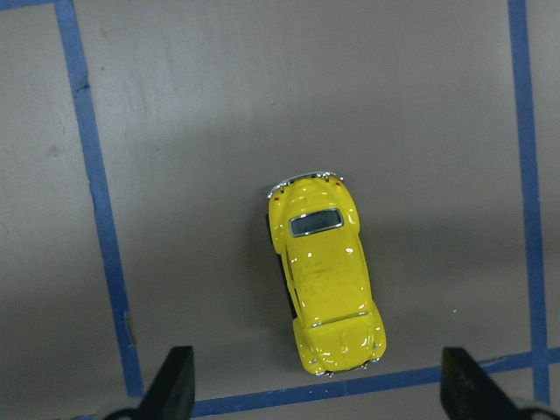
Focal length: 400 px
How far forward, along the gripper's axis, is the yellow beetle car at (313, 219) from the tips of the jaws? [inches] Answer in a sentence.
Measured along the approach axis, the fingertips are short of the yellow beetle car at (313, 219) by 1.5 in.
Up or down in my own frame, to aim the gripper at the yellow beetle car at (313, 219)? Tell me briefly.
The gripper should go up.
